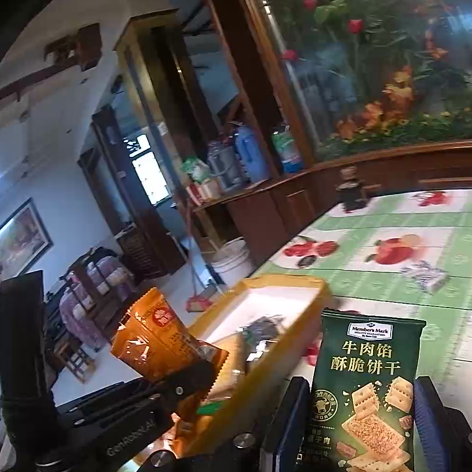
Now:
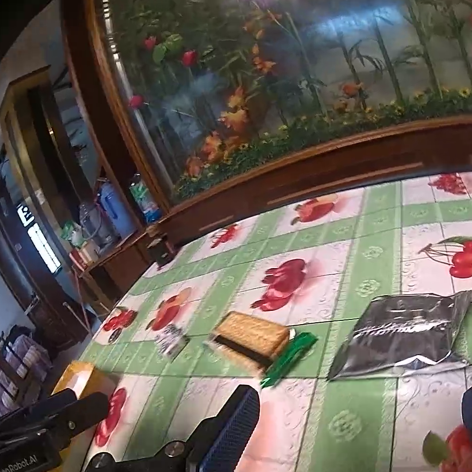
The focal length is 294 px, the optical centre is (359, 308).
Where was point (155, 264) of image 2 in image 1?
[340, 207]
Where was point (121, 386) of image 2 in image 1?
[348, 308]
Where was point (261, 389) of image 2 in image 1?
out of view
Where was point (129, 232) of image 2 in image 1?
[262, 178]
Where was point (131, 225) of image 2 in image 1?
[265, 171]
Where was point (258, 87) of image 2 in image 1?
[428, 70]
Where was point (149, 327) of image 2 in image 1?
[372, 260]
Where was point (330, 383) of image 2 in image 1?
out of view
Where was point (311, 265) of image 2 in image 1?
out of view
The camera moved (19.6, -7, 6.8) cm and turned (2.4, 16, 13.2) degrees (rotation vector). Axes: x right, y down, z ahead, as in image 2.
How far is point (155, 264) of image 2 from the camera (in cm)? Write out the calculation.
Match in image 1: (340, 207)
Lens distortion: too large to triangulate
Estimated depth ~ 56.2 cm
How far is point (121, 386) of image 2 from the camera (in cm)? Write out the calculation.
Match in image 1: (348, 308)
Lens distortion: too large to triangulate
Estimated depth ~ 27.4 cm
